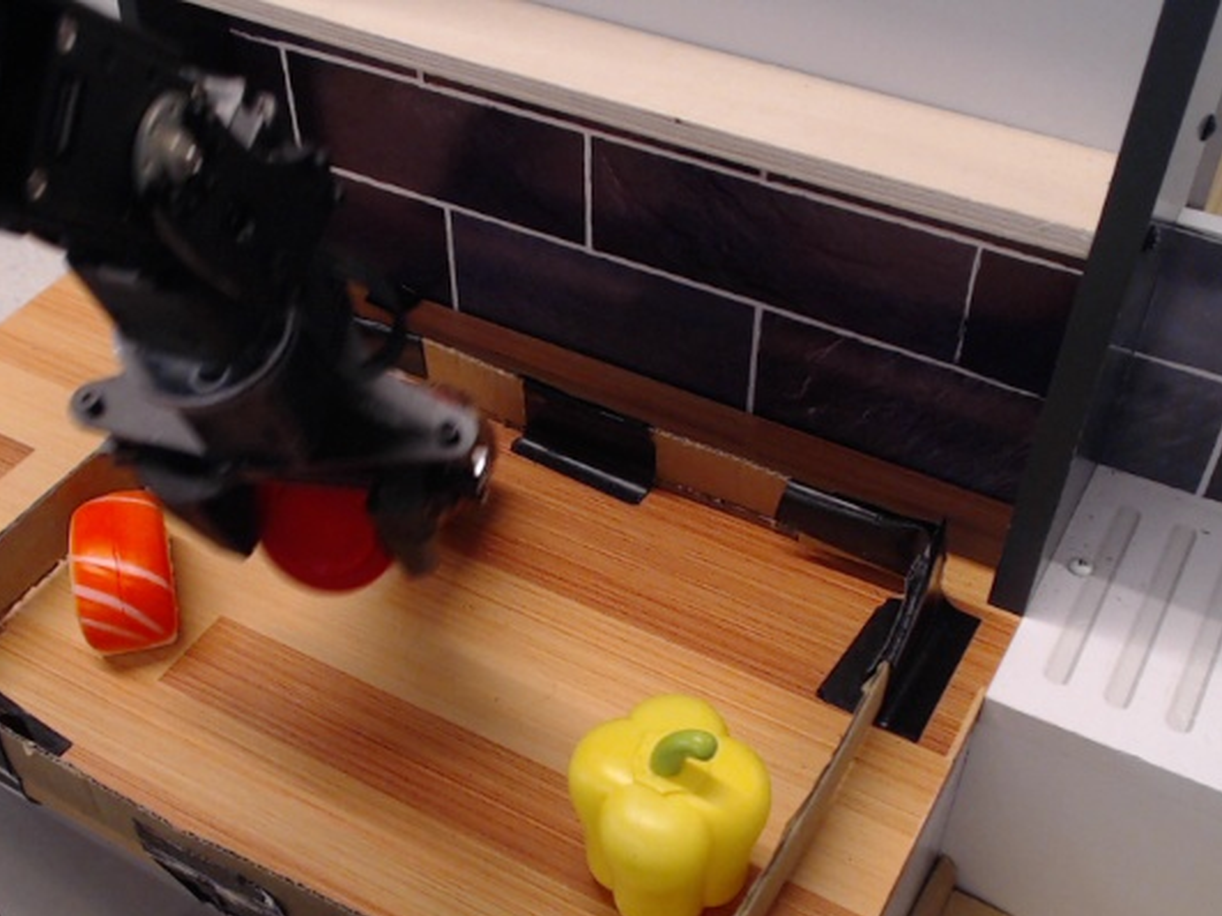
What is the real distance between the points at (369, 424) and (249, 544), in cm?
8.0
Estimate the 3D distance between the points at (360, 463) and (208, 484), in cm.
5.0
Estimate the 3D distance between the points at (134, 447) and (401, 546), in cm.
7.3
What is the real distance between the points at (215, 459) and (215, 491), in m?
0.015
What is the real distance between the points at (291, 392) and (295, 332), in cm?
2.0
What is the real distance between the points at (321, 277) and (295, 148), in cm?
4.7
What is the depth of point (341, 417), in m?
0.336
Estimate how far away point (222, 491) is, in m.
0.373
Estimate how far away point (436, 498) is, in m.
0.356
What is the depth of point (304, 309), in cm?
31.4
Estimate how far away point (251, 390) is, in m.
0.292
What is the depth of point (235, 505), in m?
0.384
